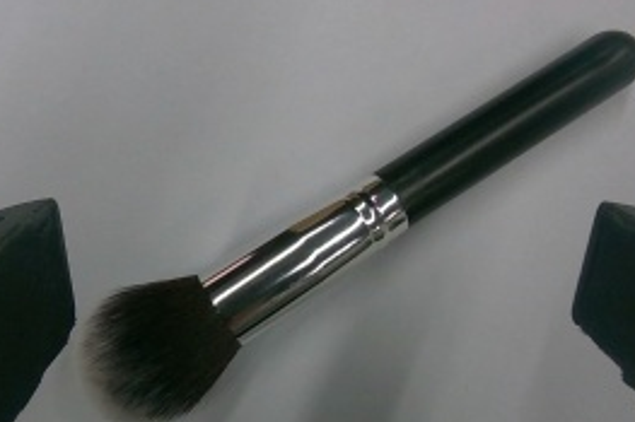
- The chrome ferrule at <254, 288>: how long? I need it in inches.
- 2.0 in
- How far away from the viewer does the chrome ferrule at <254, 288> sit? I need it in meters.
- 0.125 m
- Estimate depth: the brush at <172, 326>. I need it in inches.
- 4.7 in
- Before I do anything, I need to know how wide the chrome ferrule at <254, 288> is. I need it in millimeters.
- 15 mm
